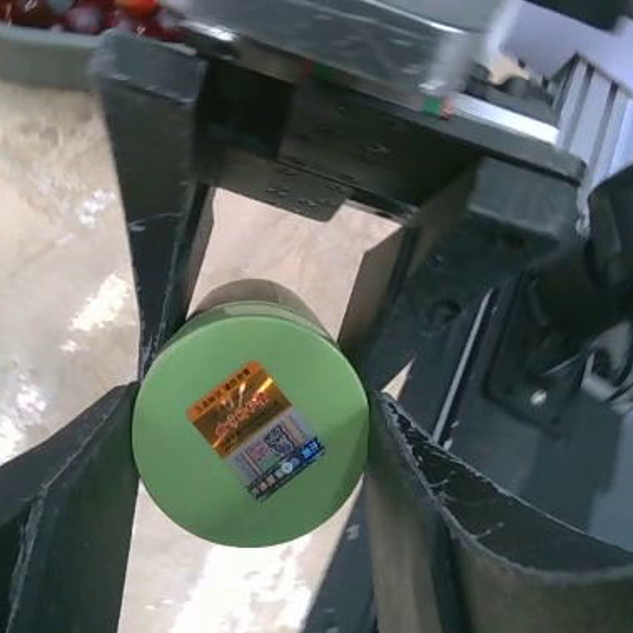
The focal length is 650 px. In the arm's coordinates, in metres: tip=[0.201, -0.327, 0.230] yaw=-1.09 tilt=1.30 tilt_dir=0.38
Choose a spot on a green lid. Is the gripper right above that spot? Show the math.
Green lid: pixel (251, 410)
Where the gripper would land: (253, 406)
Gap right in the image ≈ -0.005 m
Gap up in the image ≈ -0.005 m
Image right, in the arm's axes = (cos(yaw), sin(yaw)) = (cos(-1.09), sin(-1.09)) = (0.462, -0.887)
Image up, in the arm's axes = (-sin(yaw), cos(yaw)) = (0.887, 0.462)
Move = gap right * image right + gap up * image up = -0.005 * (0.462, -0.887) + (-0.005) * (0.887, 0.462) = (-0.007, 0.002) m
New position = tip + move = (0.201, -0.327) + (-0.007, 0.002) = (0.194, -0.325) m
Distance to move = sqrt((-0.007)^2 + 0.002^2) = 0.007 m
Lined up (within 0.02 m)? 0.007 < 0.02, so yes
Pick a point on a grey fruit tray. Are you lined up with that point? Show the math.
Grey fruit tray: pixel (42, 59)
Where the gripper would land: (253, 406)
Gap right in the image ≈ -0.079 m
Gap up in the image ≈ 0.245 m
Image right, in the arm's axes = (cos(yaw), sin(yaw)) = (cos(-1.09), sin(-1.09)) = (0.462, -0.887)
Image up, in the arm's axes = (-sin(yaw), cos(yaw)) = (0.887, 0.462)
Move = gap right * image right + gap up * image up = -0.079 * (0.462, -0.887) + 0.245 * (0.887, 0.462) = (0.181, 0.183) m
New position = tip + move = (0.201, -0.327) + (0.181, 0.183) = (0.382, -0.144) m
Distance to move = sqrt(0.181^2 + 0.183^2) = 0.257 m
Lined up (within 0.02 m)? 0.257 >= 0.02, so no
